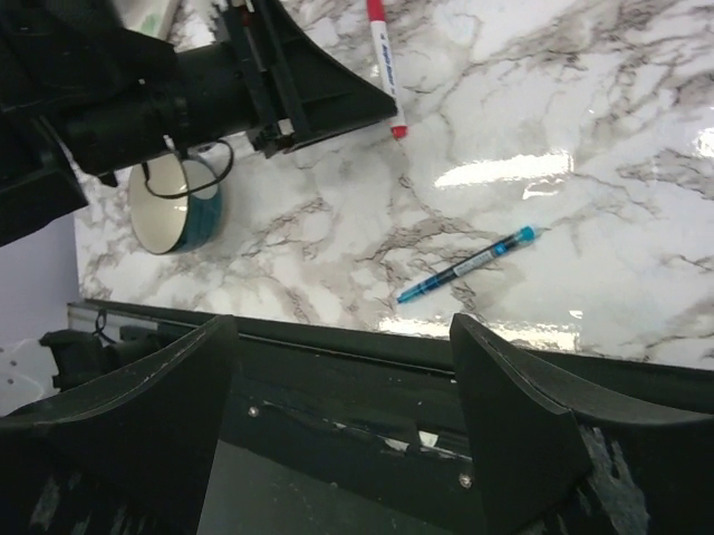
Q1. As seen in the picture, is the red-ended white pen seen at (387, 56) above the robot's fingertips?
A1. Yes.

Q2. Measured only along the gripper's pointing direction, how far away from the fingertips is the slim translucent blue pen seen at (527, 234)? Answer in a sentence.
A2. Along the gripper's pointing direction, the slim translucent blue pen seen at (527, 234) lies ahead of the fingertips by 12.1 centimeters.

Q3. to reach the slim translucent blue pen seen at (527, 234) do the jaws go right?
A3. Yes

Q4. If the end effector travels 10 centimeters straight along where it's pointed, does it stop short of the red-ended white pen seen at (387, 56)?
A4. Yes

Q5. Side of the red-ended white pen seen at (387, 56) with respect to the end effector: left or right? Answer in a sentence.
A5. Measured against the claw, the red-ended white pen seen at (387, 56) lies right.

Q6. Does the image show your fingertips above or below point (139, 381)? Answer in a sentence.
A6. In the image, the fingertips are above point (139, 381).

